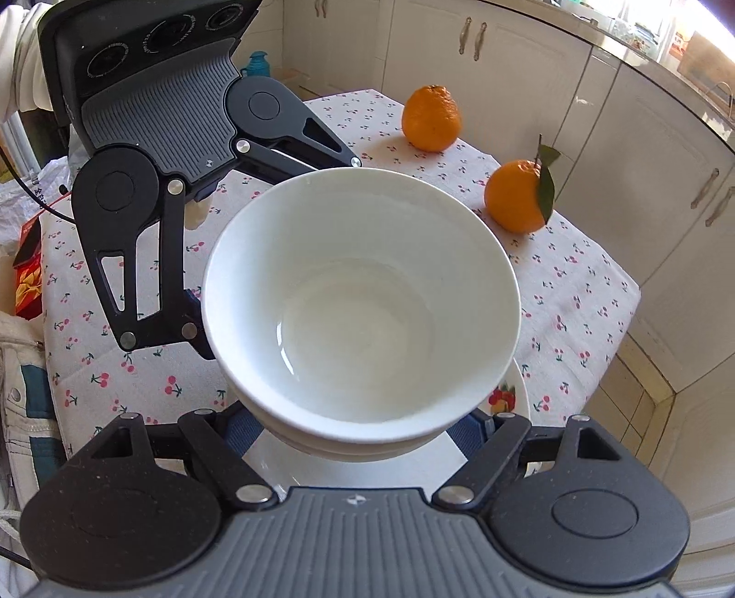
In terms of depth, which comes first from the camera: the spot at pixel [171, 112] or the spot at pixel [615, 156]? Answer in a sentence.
In the depth comparison of the spot at pixel [171, 112] and the spot at pixel [615, 156], the closer one is the spot at pixel [171, 112].

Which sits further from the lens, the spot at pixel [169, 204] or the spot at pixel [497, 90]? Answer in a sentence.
Checking the spot at pixel [497, 90] against the spot at pixel [169, 204], the farther from the camera turns out to be the spot at pixel [497, 90].

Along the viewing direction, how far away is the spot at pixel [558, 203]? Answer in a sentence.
The spot at pixel [558, 203] has a depth from the camera of 35.4 inches.

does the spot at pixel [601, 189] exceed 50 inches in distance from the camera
No

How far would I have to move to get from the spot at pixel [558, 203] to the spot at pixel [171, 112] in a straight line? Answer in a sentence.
The estimated distance from the spot at pixel [171, 112] to the spot at pixel [558, 203] is 43.0 inches.

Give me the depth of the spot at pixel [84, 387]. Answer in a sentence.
From the viewpoint of this photo, the spot at pixel [84, 387] is 8.2 inches away.

